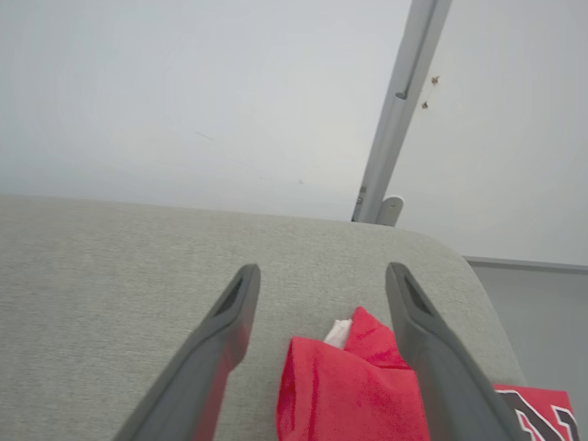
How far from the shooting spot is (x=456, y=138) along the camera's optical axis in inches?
21.20

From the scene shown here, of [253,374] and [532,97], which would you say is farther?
[532,97]

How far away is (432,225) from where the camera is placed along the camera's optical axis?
26.98 inches

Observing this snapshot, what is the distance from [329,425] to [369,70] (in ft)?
1.367

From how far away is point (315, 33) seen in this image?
0.385 metres

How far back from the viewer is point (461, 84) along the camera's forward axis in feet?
1.560

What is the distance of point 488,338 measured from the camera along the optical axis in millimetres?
303

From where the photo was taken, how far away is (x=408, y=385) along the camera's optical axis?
210mm

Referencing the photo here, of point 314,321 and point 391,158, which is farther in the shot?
point 391,158

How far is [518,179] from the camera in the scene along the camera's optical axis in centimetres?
61.0

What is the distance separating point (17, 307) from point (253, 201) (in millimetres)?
348

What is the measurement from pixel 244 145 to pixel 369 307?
31.0cm

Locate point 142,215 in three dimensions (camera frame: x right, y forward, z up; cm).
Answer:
(-17.6, 37.3, 0.6)

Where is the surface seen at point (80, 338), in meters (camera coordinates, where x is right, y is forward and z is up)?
(-0.172, 0.257, -0.095)

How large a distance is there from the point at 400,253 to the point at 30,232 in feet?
1.361

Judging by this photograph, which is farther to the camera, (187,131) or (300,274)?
(187,131)

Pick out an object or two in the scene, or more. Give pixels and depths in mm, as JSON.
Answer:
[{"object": "red garment", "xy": [341, 396], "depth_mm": 203}, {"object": "grey metal post", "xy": [398, 106], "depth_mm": 490}]

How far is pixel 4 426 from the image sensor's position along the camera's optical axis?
0.210 m
